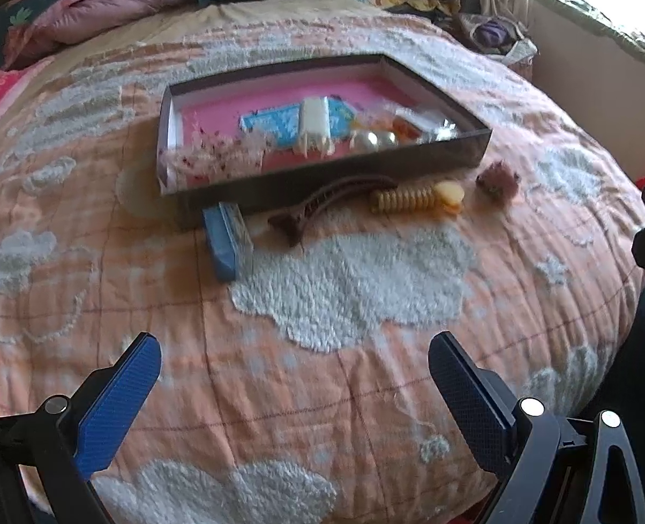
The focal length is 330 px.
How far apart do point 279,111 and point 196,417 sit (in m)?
0.32

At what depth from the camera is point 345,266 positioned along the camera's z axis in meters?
0.23

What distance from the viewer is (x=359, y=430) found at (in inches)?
6.68

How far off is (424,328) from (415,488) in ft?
0.35

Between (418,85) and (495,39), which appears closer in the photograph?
(418,85)

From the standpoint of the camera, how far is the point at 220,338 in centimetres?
19.2

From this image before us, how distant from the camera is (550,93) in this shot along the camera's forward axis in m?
1.31

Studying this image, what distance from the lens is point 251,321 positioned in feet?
0.66

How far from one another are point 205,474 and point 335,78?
452mm

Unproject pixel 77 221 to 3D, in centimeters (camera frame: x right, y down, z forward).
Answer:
(-22.1, -3.5, 23.7)

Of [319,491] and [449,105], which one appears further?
[449,105]

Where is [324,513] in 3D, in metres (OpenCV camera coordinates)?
(0.005, 0.146, 0.151)

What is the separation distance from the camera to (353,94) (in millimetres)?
374

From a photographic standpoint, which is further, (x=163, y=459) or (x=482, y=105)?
(x=482, y=105)

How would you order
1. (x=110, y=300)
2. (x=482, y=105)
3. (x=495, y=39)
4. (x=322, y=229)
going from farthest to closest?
(x=495, y=39) → (x=482, y=105) → (x=322, y=229) → (x=110, y=300)

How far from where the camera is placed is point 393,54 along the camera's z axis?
0.51m

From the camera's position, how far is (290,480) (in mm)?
153

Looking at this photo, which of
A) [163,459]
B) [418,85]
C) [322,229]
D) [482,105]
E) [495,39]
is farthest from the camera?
[495,39]

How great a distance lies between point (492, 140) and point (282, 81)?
0.27 meters

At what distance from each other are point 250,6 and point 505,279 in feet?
3.62

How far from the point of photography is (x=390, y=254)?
0.786 feet

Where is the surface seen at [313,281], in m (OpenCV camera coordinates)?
(-0.006, 0.013, 0.222)

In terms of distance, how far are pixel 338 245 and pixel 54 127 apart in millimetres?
472
